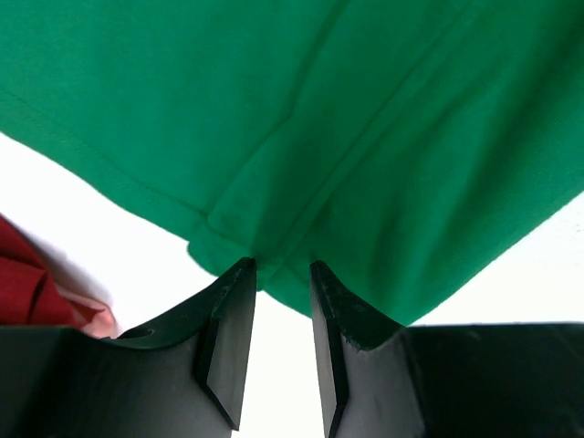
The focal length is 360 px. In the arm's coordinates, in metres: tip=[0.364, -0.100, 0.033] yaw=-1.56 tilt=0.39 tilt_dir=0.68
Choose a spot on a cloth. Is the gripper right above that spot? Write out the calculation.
Cloth: pixel (381, 139)
Where the gripper would land: (288, 246)
Gap right in the image ≈ 0.035 m
Gap up in the image ≈ 0.052 m
Image right, in the arm's axes = (cos(yaw), sin(yaw)) = (cos(-1.56), sin(-1.56)) = (0.011, -1.000)
Image up, in the arm's axes = (-sin(yaw), cos(yaw)) = (1.000, 0.011)
Move = gap right × image right + gap up × image up = 0.035 × (0.011, -1.000) + 0.052 × (1.000, 0.011) = (0.052, -0.034) m
Target = tip + move = (0.364, -0.100) + (0.052, -0.034) = (0.416, -0.134) m
Distance to move = √(0.052² + (-0.034)²) = 0.062 m
Lined up (within 0.02 m)? 0.062 ≥ 0.02, so no
